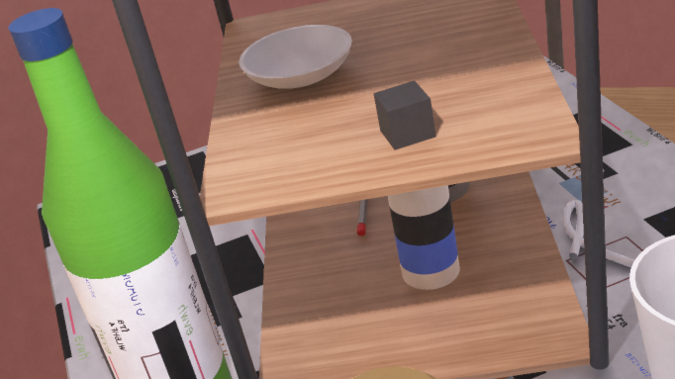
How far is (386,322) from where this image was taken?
700mm

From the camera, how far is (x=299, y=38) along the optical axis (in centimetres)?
71.9

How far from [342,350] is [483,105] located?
0.672 feet

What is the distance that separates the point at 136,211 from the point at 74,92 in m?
0.077

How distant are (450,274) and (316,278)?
109 millimetres

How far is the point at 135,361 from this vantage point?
599 millimetres

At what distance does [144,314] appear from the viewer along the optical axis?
1.899 feet

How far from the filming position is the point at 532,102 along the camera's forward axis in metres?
0.604

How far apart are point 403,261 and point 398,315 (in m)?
0.042

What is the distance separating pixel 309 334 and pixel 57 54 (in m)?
0.295

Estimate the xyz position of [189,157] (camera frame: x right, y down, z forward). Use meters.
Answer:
(-0.151, -0.032, 0.968)

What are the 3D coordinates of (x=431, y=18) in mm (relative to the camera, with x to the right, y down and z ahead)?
(72, -132, 736)

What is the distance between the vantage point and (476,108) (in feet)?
2.004

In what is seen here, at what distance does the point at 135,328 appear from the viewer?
58.3cm

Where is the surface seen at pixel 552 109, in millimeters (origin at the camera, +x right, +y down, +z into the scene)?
(133, -50, 593)

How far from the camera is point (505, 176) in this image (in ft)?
2.714

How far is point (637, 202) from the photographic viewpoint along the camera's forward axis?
30.49 inches
